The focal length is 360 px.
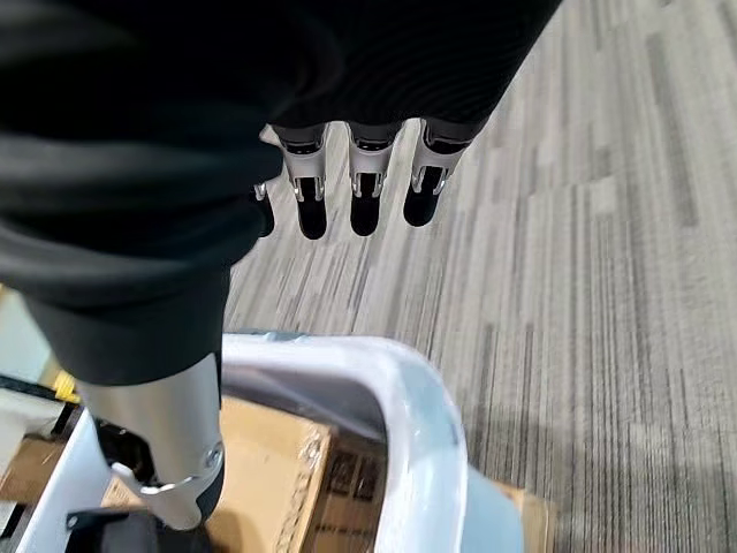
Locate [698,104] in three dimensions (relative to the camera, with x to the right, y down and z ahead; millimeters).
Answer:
(558, -305, 576)

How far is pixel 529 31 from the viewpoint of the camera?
66mm

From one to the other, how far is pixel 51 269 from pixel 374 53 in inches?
2.37

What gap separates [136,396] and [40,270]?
0.085 feet

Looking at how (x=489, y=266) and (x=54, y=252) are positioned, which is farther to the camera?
(x=489, y=266)

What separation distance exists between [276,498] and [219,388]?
0.18m

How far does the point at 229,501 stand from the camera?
0.24 m

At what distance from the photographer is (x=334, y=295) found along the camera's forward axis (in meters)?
0.89

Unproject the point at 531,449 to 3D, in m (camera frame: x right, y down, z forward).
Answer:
(0.247, 0.213, 0.500)

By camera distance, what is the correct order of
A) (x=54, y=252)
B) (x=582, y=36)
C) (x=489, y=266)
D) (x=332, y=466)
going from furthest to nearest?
(x=582, y=36)
(x=489, y=266)
(x=332, y=466)
(x=54, y=252)

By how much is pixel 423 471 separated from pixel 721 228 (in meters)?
0.60

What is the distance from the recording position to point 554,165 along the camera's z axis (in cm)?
68.9

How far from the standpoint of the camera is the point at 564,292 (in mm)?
569

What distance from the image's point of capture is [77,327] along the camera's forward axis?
0.05m

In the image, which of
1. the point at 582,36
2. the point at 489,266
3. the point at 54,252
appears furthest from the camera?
the point at 582,36

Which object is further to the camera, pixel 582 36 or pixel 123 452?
pixel 582 36

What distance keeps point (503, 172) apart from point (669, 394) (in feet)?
1.61

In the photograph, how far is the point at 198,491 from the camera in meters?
0.08

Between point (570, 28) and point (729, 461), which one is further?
point (570, 28)

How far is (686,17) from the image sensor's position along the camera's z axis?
65.8cm

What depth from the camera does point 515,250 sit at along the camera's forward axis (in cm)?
65.5

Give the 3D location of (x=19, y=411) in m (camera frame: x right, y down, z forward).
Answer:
(-1.103, 0.391, 1.204)

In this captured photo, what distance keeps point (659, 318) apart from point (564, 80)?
56.1 centimetres
